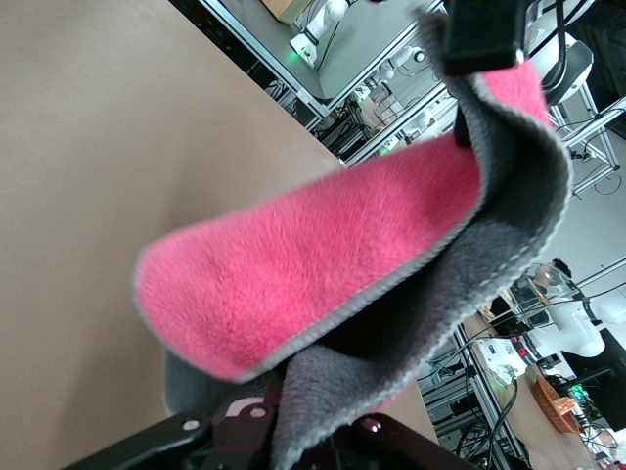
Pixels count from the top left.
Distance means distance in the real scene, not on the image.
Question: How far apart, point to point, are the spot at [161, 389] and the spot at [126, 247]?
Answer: 17.2cm

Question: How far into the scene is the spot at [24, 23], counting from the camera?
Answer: 54.9cm

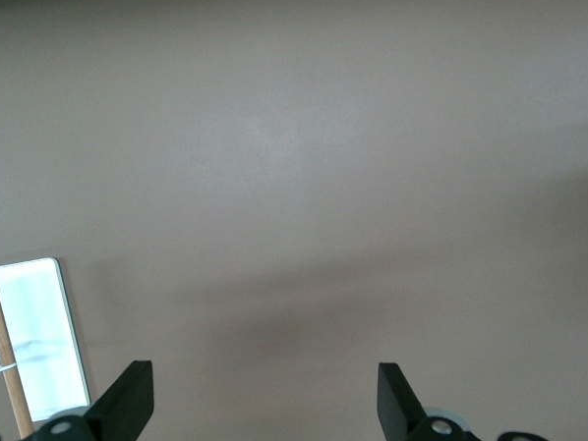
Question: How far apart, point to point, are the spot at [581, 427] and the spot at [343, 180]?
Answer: 54.2cm

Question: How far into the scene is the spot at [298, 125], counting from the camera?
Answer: 54.9cm

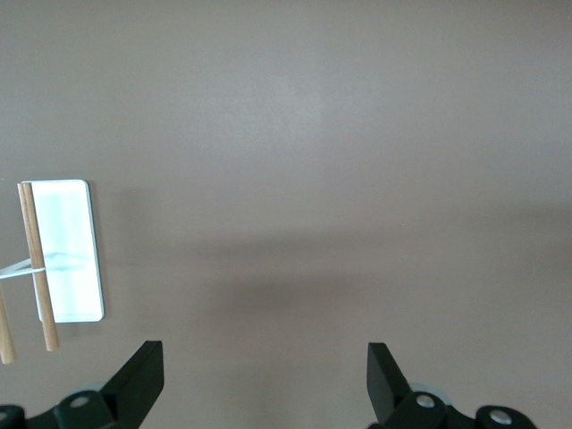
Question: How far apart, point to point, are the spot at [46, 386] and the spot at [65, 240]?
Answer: 27.6cm

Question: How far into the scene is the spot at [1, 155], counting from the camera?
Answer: 54.6cm

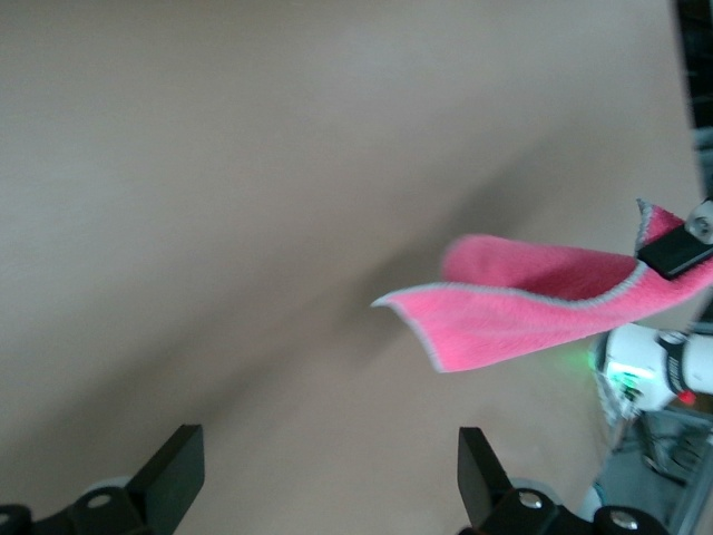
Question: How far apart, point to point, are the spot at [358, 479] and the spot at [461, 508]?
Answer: 21.3cm

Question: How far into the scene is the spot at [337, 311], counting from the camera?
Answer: 52.3cm

